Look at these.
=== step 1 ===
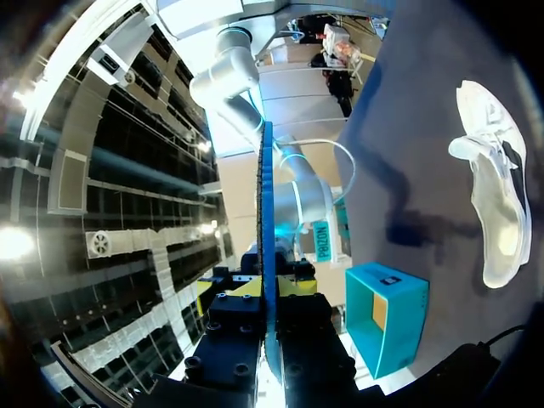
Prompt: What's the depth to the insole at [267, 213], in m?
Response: Approx. 0.09 m

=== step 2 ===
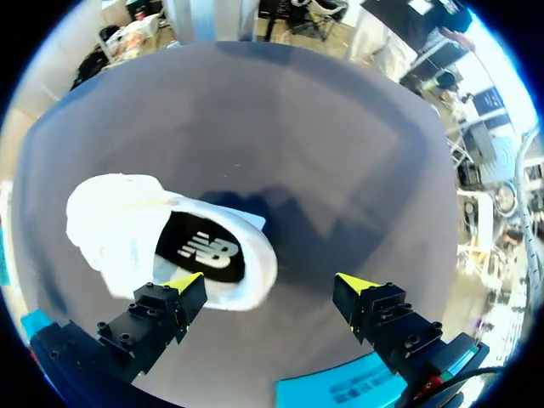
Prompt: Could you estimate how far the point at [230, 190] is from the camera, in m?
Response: Approx. 0.22 m

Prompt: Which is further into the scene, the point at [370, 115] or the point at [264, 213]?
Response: The point at [370, 115]

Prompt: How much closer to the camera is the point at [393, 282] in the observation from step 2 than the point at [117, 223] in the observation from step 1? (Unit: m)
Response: 2.65 m

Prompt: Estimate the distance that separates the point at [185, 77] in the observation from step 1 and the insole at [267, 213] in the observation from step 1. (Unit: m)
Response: Approx. 7.32 m

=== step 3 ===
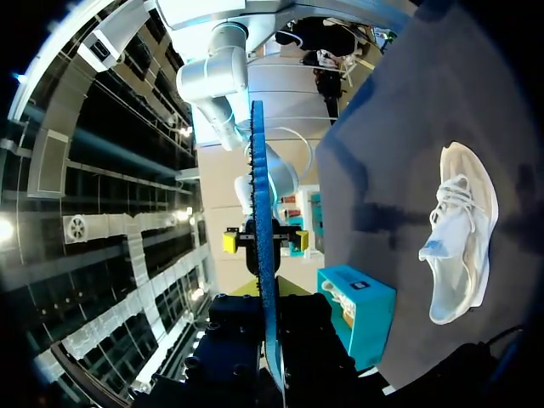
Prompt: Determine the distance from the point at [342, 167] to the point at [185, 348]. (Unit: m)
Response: Approx. 8.07 m

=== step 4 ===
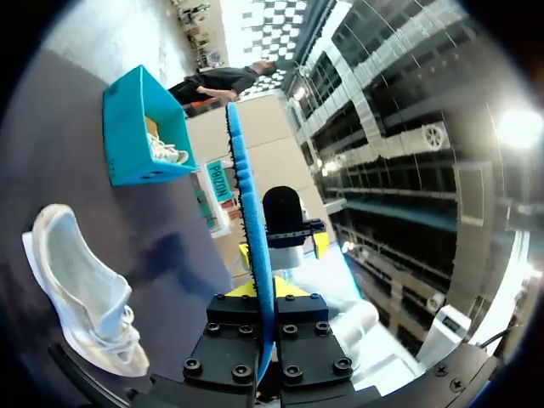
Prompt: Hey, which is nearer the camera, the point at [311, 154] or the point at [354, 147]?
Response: The point at [354, 147]

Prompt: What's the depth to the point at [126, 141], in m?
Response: Approx. 0.29 m

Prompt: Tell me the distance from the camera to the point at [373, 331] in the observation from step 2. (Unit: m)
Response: Approx. 0.05 m

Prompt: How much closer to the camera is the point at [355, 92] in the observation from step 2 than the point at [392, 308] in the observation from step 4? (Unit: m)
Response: 4.58 m

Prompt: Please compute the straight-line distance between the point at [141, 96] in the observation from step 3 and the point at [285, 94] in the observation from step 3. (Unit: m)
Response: Approx. 4.55 m

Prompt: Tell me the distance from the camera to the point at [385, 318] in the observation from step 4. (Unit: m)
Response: Approx. 5.08 m

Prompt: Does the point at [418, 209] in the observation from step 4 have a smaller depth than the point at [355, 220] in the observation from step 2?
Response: No

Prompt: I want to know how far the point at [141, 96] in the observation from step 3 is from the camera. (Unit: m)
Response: Approx. 3.48 m

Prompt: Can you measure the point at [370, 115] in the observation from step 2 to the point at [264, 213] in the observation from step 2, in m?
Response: Approx. 0.27 m

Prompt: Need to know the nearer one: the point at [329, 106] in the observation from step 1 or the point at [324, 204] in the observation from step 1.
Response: The point at [324, 204] in the observation from step 1

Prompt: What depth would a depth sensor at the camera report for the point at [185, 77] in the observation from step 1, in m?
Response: Approx. 4.70 m

